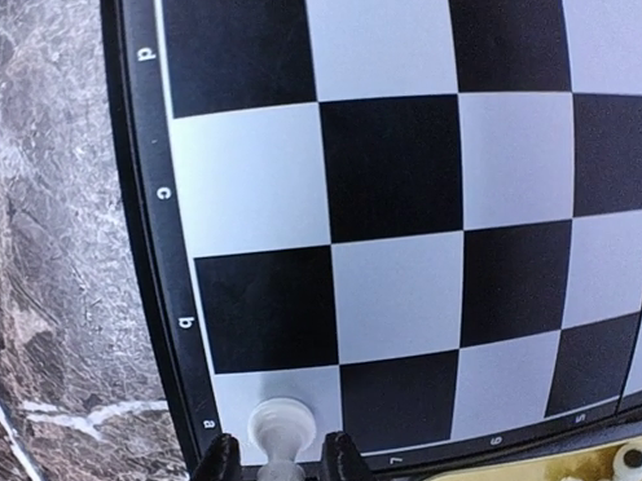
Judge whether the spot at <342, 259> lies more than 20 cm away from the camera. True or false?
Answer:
false
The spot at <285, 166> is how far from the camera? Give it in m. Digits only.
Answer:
0.094
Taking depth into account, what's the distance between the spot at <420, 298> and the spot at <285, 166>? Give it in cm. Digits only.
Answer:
4.5
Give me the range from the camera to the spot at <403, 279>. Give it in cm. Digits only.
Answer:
10.3
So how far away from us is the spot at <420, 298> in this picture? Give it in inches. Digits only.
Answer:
4.1
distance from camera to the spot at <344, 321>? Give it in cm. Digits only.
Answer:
10.5
